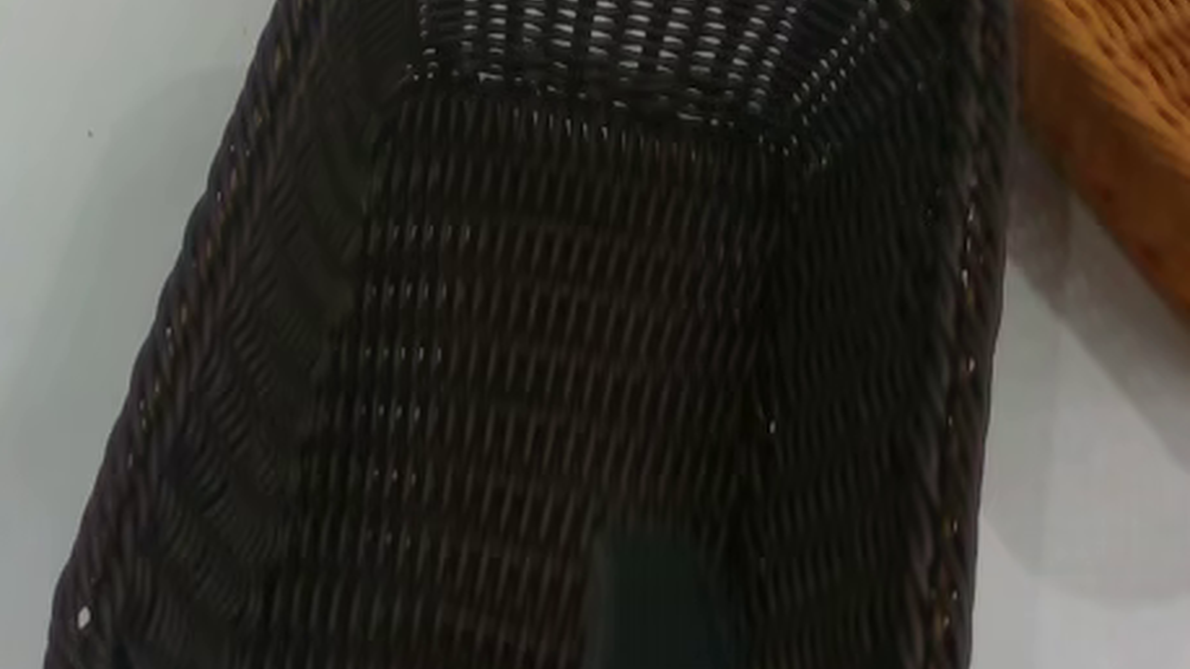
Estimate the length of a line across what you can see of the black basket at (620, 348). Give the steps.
True size ≈ 20.4 cm
Edges: (162, 300), (987, 430)
Size in the image = √((987 − 162)² + (430 − 300)²) = 835 px
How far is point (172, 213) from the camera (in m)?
0.536
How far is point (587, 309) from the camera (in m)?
0.497
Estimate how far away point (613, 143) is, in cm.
53.1
